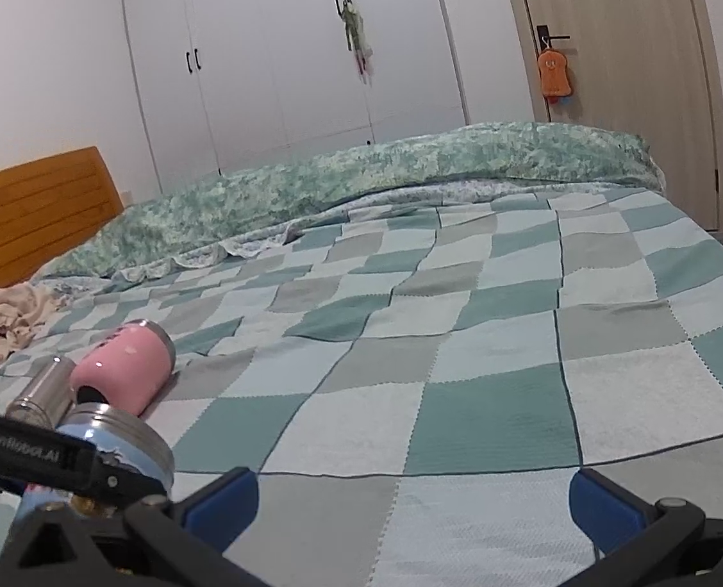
Q1. What's the distance to the checked bedspread near x=479, y=358 from the camera position? Give it in cm. No need to be exact. Tell me briefly.
A1. Depth: 37cm.

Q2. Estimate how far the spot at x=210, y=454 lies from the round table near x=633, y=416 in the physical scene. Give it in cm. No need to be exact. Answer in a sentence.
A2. There isn't a round table in this view.

